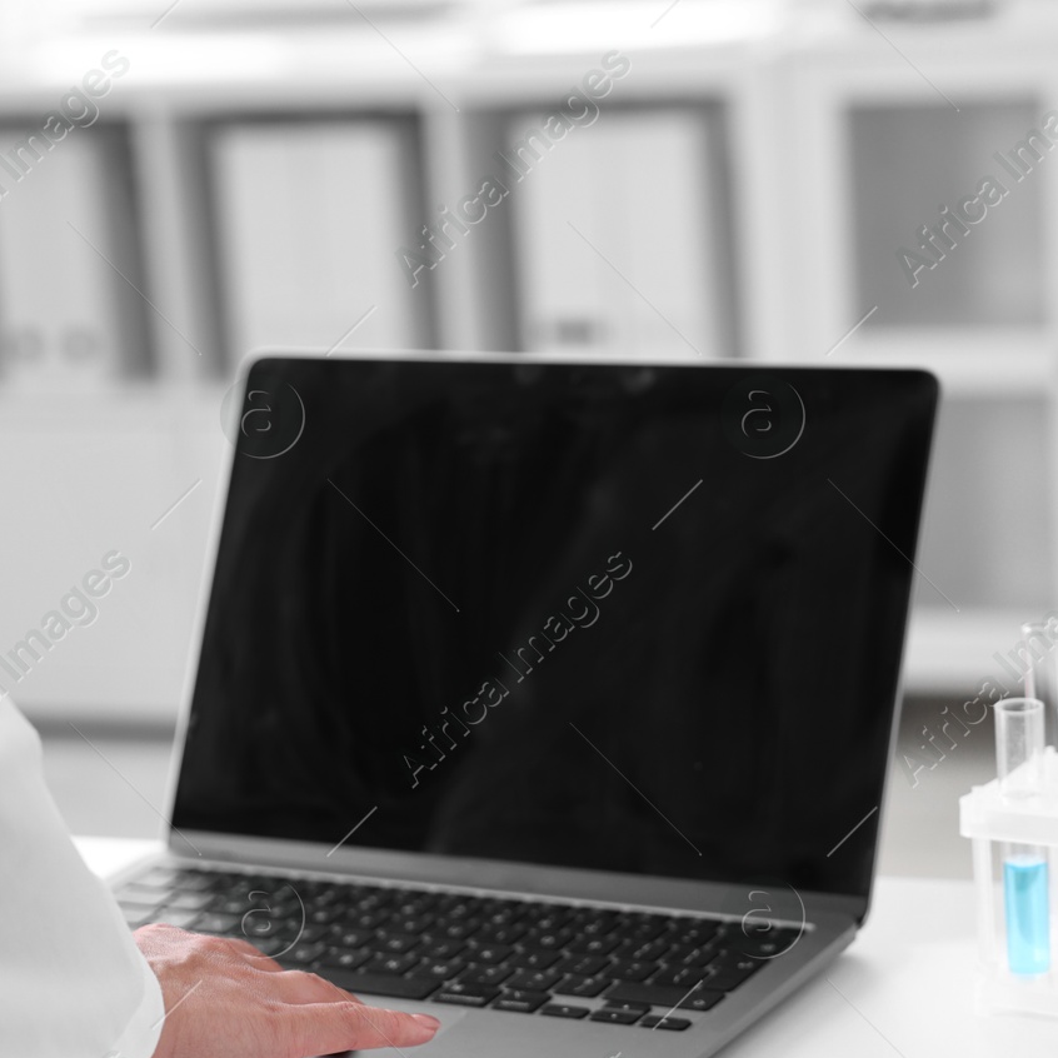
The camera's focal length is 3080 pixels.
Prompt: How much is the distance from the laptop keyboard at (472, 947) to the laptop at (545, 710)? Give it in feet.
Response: 0.5 feet

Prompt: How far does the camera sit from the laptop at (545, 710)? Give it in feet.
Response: 4.5 feet

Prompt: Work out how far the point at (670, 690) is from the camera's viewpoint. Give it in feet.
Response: 4.4 feet

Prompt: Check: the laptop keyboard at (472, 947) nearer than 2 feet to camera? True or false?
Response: false

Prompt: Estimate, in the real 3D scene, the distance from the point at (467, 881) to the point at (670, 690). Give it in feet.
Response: 0.4 feet

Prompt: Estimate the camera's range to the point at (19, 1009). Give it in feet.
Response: 3.4 feet

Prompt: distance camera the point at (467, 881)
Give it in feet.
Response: 4.5 feet

